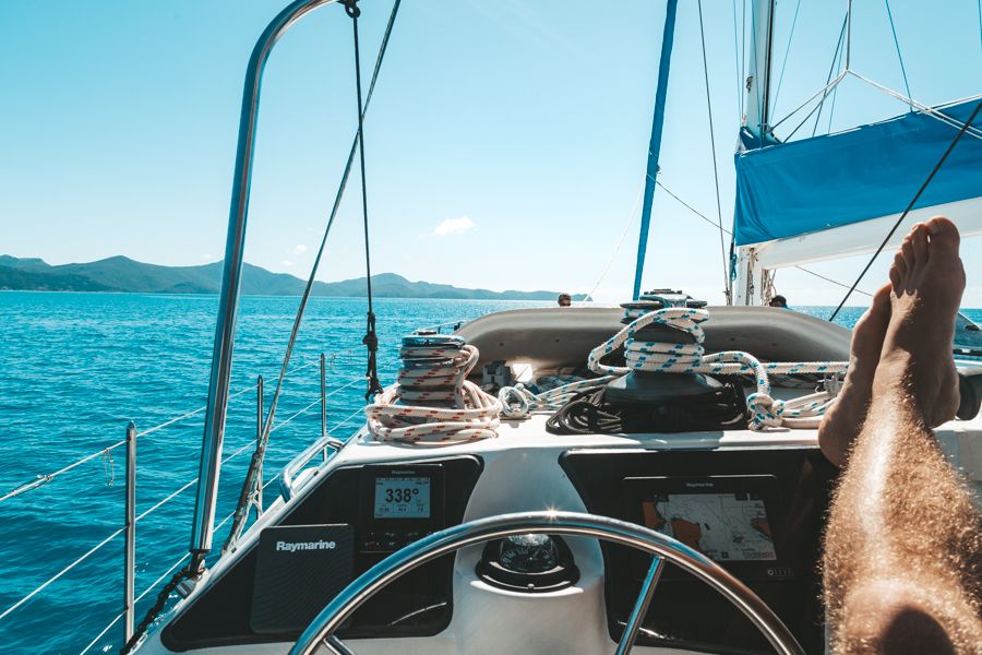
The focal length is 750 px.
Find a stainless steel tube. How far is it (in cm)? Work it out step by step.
Pixel: (130, 538)
Endpoints: (128, 641), (132, 423)
Apparent size = √((132 − 128)² + (641 − 423)²) = 218 px
Physical size ≈ 58.0 cm
Depth = focal length × physical size ÷ apparent size = 750 × 58.0 ÷ 218 = 199.5 cm
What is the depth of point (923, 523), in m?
0.997
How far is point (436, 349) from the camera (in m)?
1.855
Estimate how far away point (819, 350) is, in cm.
240.3
